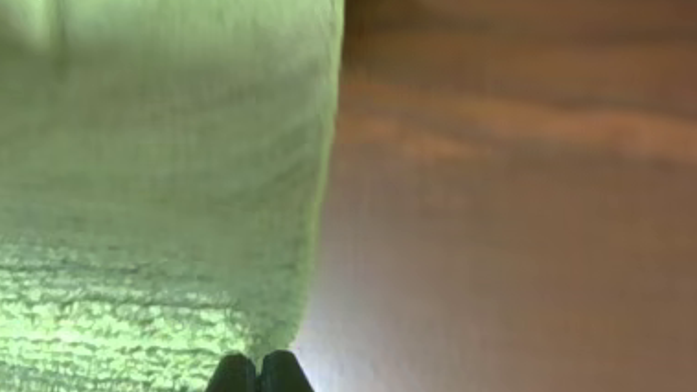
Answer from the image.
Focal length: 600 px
Taking 40cm as the threshold, is the point at (401, 11) beyond it from the camera?
=> no
Can you tell if the point at (515, 368) is more than 10cm away from the camera?
=> yes
How far is the point at (515, 368) from the point at (587, 23)?
=> 13.7cm
Camera distance of the point at (582, 166)?
=> 24.4cm
How far away from the viewer does the point at (241, 127) sit?
=> 25.6cm
Looking at this photo, what's the depth of the point at (447, 190)?
=> 25.4cm
